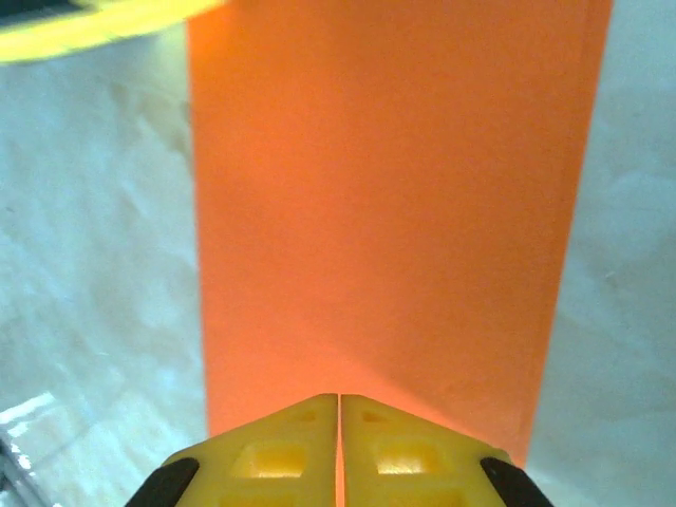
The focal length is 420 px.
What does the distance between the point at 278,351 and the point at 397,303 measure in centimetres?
4.4

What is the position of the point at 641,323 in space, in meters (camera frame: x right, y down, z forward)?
(0.054, 0.012, 0.073)

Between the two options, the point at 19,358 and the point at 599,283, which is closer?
the point at 599,283

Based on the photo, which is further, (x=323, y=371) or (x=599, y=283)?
(x=323, y=371)

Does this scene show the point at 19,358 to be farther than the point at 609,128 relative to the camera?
Yes

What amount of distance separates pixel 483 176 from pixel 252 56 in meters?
0.07

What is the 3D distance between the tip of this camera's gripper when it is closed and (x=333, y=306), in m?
0.03

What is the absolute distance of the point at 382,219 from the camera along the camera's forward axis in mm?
95

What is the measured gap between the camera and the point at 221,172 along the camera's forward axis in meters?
0.12

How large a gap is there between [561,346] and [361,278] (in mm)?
45

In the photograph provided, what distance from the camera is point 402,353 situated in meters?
0.10

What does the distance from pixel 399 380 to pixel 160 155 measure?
100 millimetres

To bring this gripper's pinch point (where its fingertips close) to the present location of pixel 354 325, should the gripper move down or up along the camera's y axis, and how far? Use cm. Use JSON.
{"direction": "up", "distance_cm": 1.8}

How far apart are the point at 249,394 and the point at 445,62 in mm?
111

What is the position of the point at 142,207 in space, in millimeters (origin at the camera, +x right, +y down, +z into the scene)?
(-68, -17, 143)

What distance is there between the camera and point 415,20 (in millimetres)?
81

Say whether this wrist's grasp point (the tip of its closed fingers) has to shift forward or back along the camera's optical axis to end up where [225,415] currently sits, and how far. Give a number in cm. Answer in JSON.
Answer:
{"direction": "forward", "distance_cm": 5.2}

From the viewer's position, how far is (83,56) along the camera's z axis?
0.462 feet

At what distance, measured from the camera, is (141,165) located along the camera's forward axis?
0.452 feet

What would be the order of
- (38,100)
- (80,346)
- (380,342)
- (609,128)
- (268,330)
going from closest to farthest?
1. (609,128)
2. (380,342)
3. (268,330)
4. (38,100)
5. (80,346)

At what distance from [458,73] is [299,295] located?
0.07 meters

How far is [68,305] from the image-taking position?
19.2cm

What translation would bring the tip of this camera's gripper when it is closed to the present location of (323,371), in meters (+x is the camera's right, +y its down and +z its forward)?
(-0.005, -0.004, 0.022)

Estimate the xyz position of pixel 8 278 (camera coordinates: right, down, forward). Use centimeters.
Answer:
(-17.8, 1.1, 22.2)

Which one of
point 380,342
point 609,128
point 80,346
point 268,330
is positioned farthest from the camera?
point 80,346

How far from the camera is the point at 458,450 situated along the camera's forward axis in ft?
0.22

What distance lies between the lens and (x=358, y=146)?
9.4 centimetres
